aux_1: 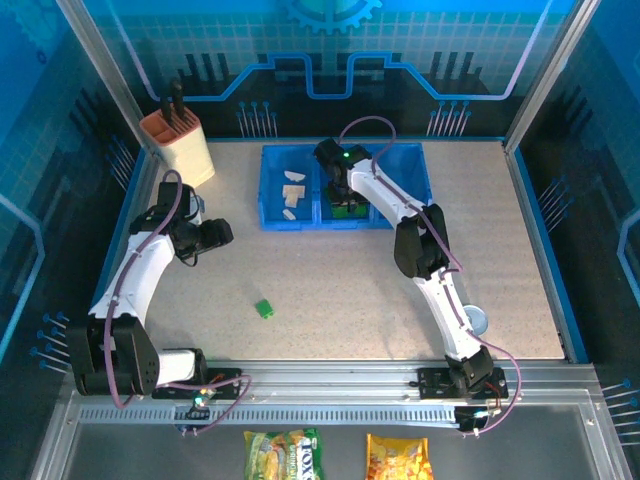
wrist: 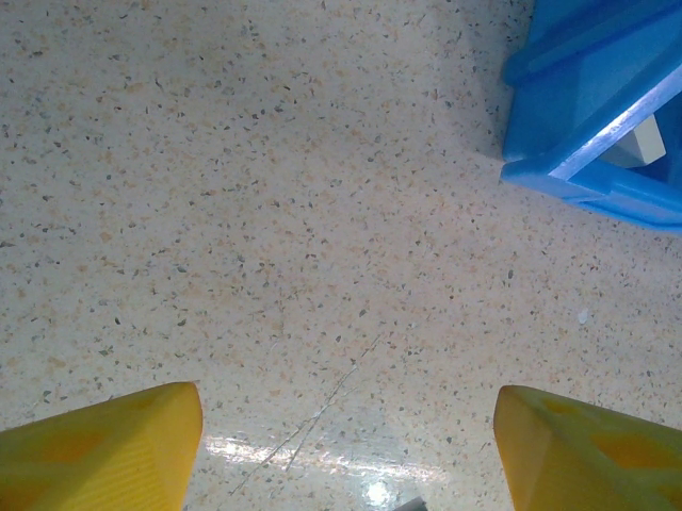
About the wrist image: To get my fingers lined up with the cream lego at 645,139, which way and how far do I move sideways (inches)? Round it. 6 in to the right
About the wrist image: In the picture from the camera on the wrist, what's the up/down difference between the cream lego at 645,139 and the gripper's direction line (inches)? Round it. 1 in up
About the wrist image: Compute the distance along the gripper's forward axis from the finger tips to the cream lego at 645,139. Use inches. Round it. 6 in
